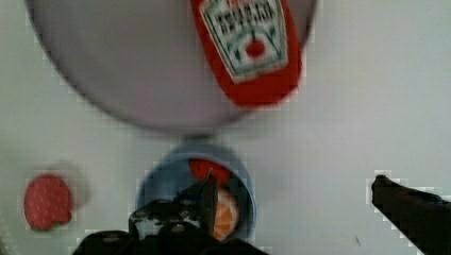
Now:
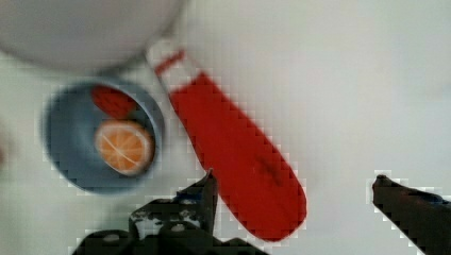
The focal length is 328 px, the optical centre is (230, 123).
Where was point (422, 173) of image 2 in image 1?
[311, 93]
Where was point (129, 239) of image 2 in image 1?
on the gripper
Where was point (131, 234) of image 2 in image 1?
on the gripper
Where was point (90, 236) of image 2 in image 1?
on the gripper
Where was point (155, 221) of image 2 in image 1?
on the gripper
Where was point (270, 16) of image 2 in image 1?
out of view
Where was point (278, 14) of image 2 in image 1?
out of view
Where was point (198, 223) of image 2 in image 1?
on the gripper
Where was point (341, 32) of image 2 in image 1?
out of view
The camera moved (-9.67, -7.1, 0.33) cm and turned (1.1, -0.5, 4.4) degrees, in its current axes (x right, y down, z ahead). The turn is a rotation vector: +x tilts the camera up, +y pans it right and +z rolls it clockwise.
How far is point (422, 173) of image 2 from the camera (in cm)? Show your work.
In image 1: (311, 93)
Lens distortion: small
Without the rotation = (311, 93) rotated by (-1.1, 0.5, -4.4) degrees = (312, 93)
Shift in x = 312 - 422 = -110 px
Pixels from centre = 312 - 230 = 82 px
Depth = (focal length × move right - pixels from centre × move ahead) / shift = (328 × (-9.67) - 82 × 0.33) / (-110) = (-3171.76 - 27.06) / (-110) = -3198.82 / (-110) = 29.1 cm
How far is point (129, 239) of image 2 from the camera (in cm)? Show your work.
In image 1: it moves with the camera, so can't triangulate
Depth ≈ 9.6 cm
